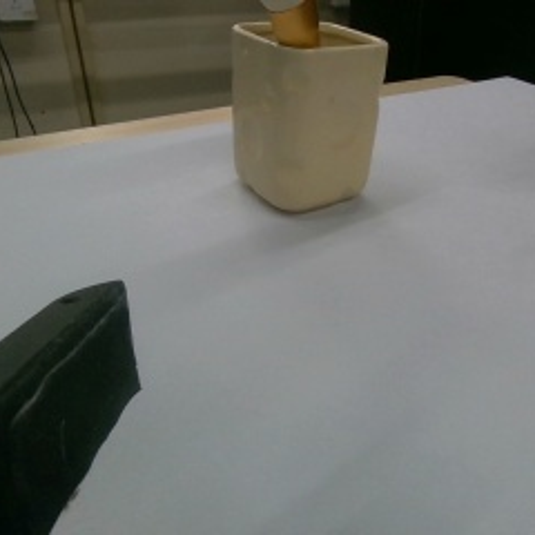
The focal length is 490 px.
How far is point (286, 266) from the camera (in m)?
0.286
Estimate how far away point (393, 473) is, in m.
0.183
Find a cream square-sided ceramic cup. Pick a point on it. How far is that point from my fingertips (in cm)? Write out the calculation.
Where the fingertips would meet: at (349, 299), depth ≈ 11.4 cm
Cream square-sided ceramic cup: at (306, 90), depth ≈ 28.1 cm
Ahead = object depth - fingertip depth = 28.1 - 11.4 = 16.7 cm
Right of the fingertips ≈ -1.1 cm
Down from the fingertips ≈ -11.0 cm
Total distance = √(ahead² + right² + down²) = √(16.7² + (-1.1)² + (-11.0)²) = 20.0 cm
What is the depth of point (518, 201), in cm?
37.9
